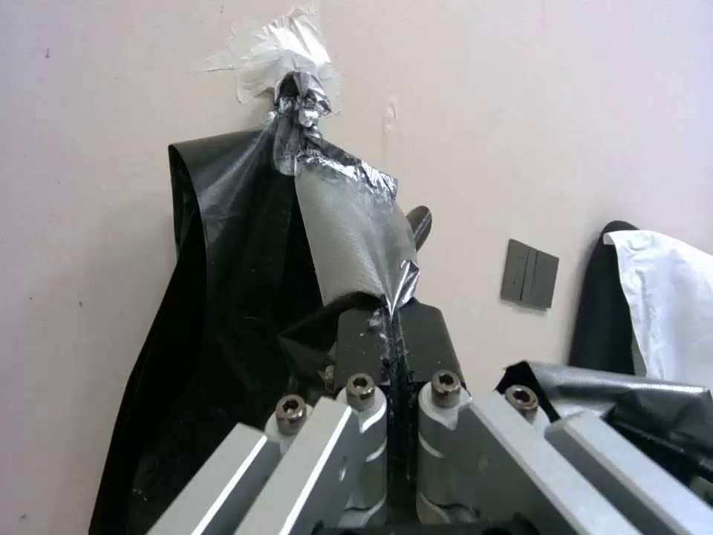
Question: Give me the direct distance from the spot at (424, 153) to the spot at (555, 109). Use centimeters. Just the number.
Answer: 30.7

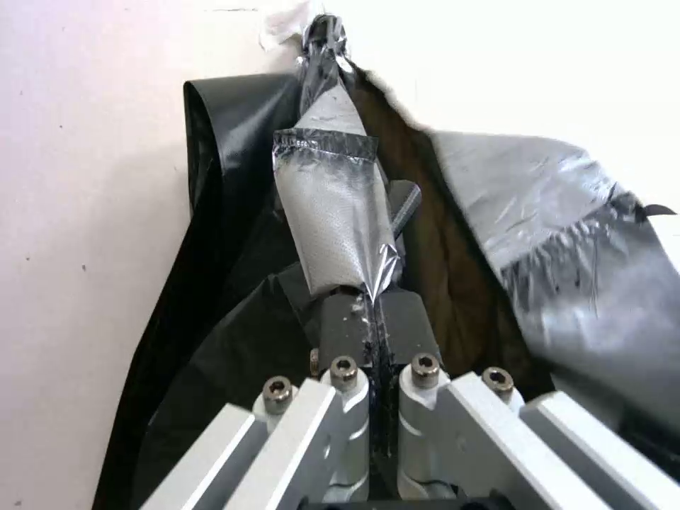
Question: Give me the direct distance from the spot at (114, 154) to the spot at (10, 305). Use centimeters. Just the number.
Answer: 12.7

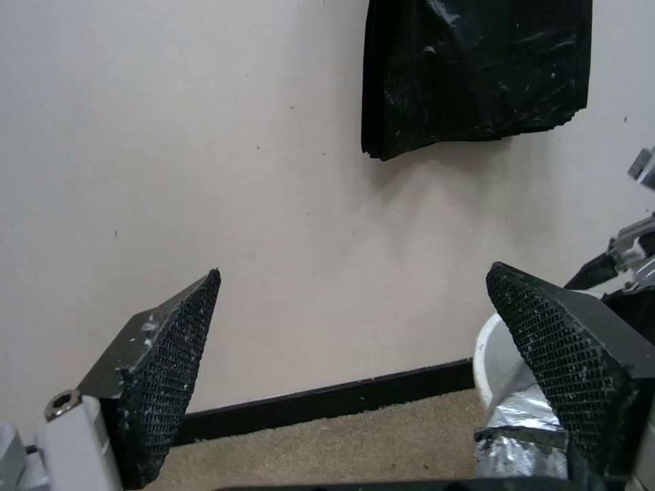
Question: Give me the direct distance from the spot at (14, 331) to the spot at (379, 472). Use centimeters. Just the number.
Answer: 68.5

